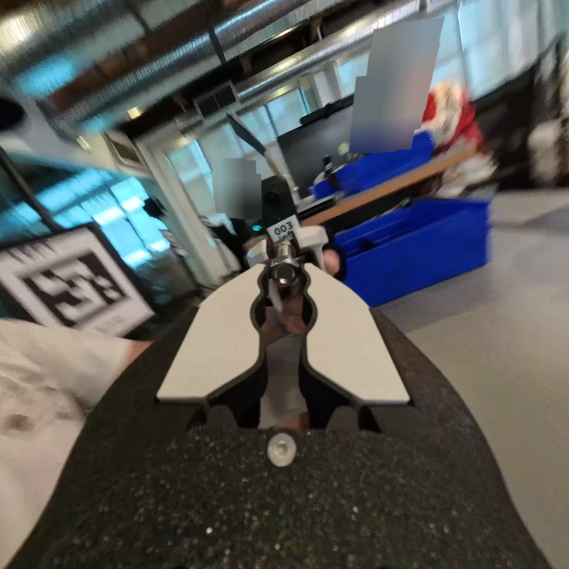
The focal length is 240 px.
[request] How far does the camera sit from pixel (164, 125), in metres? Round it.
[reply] approximately 4.18 metres
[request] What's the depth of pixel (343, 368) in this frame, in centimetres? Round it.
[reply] approximately 7 centimetres
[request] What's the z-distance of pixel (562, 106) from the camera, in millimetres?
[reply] approximately 821 millimetres
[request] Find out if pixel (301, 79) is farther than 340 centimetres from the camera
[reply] yes
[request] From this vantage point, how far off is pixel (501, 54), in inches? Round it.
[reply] approximately 166 inches
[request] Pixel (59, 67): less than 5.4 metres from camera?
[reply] yes
